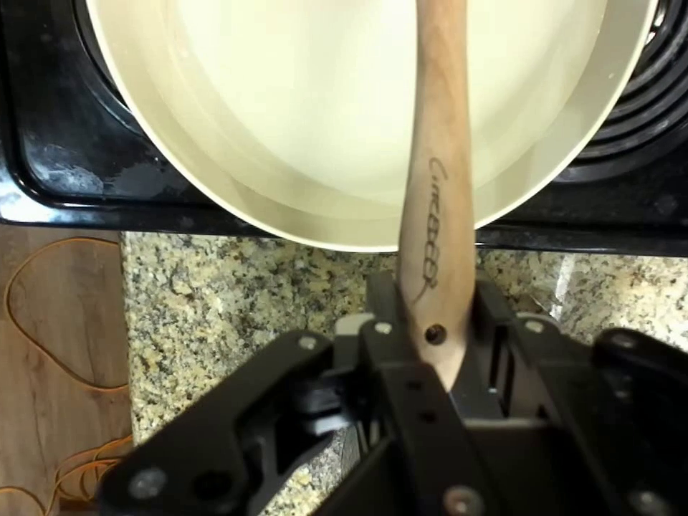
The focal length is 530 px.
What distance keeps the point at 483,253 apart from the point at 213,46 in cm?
26.7

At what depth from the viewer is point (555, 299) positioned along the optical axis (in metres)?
0.467

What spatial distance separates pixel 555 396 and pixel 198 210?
0.301 m

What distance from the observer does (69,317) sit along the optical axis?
1397 mm

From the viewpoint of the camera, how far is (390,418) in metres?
0.089

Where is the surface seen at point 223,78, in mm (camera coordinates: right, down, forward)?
(-73, -109, 317)

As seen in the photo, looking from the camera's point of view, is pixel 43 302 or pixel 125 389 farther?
pixel 125 389

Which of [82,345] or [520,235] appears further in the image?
[82,345]

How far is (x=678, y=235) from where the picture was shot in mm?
387

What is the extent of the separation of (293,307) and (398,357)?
345 mm

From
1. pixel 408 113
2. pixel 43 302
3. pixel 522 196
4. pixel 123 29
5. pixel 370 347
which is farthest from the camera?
pixel 43 302

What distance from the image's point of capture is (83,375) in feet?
4.788

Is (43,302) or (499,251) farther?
(43,302)

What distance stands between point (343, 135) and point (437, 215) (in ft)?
0.617

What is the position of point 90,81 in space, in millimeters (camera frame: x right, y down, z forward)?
(-159, -111, 329)

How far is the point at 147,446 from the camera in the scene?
0.088 meters

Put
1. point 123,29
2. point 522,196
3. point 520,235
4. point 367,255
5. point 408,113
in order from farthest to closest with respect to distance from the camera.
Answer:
point 367,255, point 520,235, point 408,113, point 522,196, point 123,29

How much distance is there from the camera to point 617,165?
368mm

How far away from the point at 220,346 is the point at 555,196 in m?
0.301

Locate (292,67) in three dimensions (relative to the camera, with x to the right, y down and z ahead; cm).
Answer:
(-3.2, -11.7, 32.1)

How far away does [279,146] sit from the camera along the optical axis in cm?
33.3

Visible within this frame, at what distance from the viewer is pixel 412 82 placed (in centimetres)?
32.8

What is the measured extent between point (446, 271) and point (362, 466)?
0.084 m
